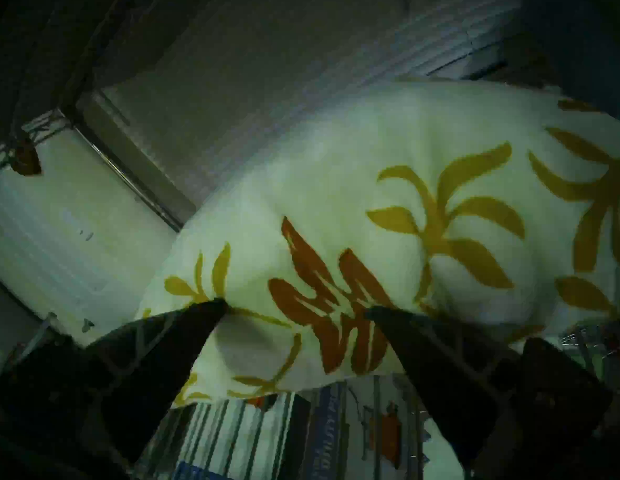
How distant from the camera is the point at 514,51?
342mm

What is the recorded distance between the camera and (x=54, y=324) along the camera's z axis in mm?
1258

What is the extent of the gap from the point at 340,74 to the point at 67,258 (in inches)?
44.35

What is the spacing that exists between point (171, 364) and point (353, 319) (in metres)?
0.074

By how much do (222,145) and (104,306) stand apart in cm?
103.6

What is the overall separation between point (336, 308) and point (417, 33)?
464mm

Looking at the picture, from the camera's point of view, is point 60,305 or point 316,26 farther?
point 60,305

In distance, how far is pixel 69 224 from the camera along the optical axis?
2.176ft

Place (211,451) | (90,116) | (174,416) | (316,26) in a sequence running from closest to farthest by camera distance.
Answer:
(211,451) → (174,416) → (316,26) → (90,116)

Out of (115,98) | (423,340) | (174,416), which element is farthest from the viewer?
(115,98)

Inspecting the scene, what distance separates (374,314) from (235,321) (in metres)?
0.065

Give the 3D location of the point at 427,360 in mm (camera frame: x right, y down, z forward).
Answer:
(38, 39, 79)

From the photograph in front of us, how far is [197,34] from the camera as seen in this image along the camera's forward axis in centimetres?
39.2

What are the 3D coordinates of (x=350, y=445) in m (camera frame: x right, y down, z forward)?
(0.044, 0.218, 0.245)

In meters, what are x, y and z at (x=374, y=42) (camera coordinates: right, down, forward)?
(0.107, -0.321, 0.377)

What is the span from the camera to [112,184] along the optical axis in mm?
548

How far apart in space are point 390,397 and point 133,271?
2.637 feet

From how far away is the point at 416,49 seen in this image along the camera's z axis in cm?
37.4

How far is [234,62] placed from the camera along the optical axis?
422 mm

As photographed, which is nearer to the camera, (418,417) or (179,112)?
(418,417)

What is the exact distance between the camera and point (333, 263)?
0.103 m

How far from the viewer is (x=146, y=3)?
0.253 m

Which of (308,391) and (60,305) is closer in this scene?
(308,391)
